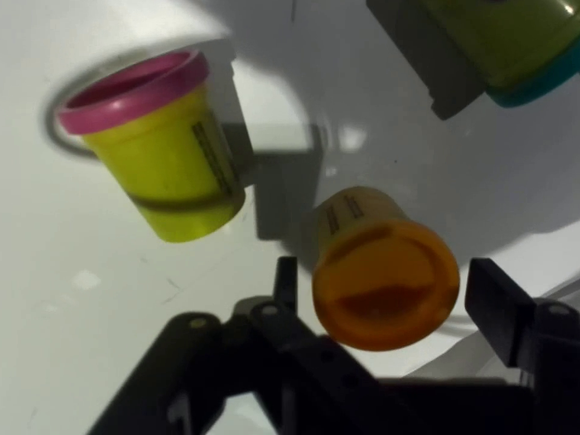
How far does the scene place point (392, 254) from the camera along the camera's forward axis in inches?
5.83

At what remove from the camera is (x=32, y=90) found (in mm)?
172

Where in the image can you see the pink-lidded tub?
(165, 163)

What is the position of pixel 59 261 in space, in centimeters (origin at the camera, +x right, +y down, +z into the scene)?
(-10.3, 2.0, 20.2)

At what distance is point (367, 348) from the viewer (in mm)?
160

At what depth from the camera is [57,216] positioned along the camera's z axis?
0.633ft

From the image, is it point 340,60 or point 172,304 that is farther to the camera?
point 172,304

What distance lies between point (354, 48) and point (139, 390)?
0.138 meters

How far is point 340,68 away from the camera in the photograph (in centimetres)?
17.1

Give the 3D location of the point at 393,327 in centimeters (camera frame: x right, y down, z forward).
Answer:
(3.7, 3.9, 15.8)

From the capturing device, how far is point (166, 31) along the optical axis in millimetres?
164

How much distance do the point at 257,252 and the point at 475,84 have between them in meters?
0.116

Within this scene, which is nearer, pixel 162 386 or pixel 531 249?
pixel 162 386

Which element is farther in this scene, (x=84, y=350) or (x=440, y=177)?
(x=84, y=350)

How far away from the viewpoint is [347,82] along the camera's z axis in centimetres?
17.4

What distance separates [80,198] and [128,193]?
0.050 meters

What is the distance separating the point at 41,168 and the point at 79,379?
0.113 meters

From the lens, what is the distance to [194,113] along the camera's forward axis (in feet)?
0.458
